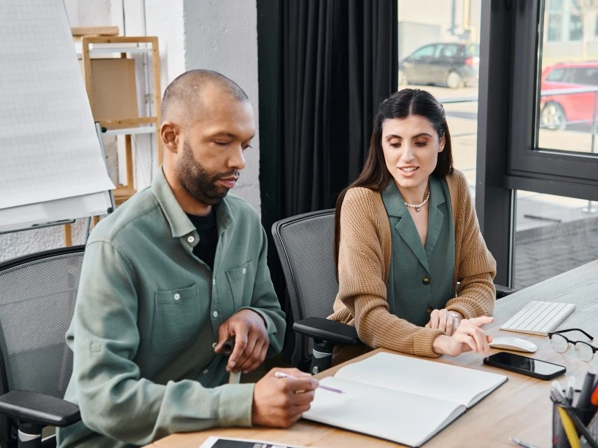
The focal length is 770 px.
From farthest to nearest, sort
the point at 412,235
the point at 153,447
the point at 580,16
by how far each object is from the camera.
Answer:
the point at 580,16, the point at 412,235, the point at 153,447

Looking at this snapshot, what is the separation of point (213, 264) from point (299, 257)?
2.07 ft

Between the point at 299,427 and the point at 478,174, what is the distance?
73.0 inches

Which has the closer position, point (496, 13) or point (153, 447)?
point (153, 447)

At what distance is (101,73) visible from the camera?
3278 mm

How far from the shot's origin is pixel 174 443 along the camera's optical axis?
3.91 feet

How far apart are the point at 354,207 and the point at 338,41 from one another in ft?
4.15

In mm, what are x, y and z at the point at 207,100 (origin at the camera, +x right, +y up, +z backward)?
(-161, 217, -1348)

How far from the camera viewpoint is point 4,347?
1.60 metres

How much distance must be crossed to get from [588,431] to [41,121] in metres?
2.20

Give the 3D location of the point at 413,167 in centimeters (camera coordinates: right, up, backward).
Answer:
(29, 14, -192)

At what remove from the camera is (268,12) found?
3.40 m

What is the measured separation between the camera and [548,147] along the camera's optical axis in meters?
2.84

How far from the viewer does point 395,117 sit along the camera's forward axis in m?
1.95

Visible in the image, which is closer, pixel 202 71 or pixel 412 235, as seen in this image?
pixel 202 71

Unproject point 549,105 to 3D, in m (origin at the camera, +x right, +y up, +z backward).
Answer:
(0.92, 0.44, -2.83)

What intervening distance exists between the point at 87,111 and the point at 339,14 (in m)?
1.03

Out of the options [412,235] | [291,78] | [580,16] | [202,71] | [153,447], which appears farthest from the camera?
[291,78]

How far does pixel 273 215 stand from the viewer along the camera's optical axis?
351 cm

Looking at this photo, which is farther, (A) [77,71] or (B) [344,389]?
(A) [77,71]

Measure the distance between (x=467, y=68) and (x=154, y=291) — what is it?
2050 mm

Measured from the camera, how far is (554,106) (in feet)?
9.26

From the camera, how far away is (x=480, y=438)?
4.00 feet
